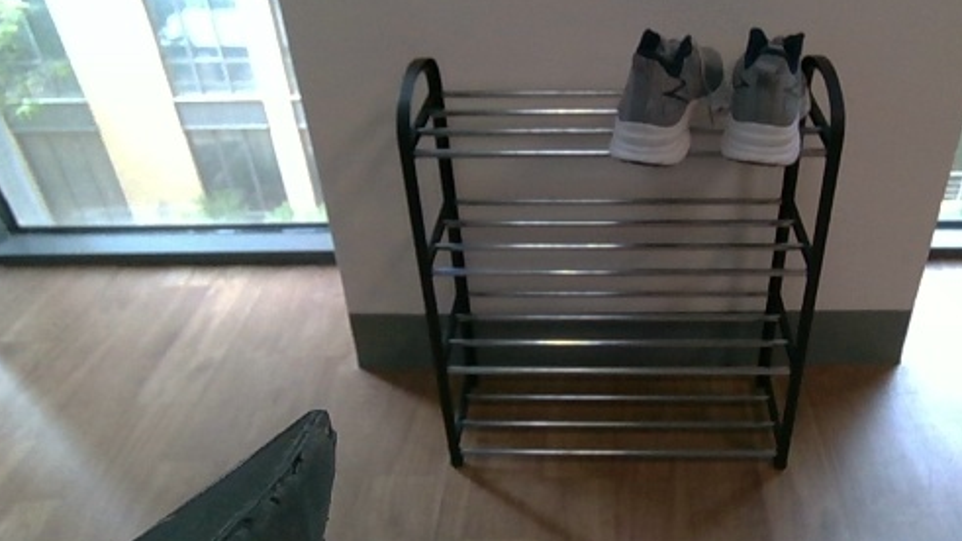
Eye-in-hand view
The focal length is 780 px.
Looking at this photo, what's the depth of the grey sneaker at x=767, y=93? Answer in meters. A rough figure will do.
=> about 0.80 meters
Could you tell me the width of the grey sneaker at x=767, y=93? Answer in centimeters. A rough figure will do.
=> about 7 centimeters
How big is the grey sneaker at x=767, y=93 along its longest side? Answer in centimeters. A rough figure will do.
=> about 12 centimeters
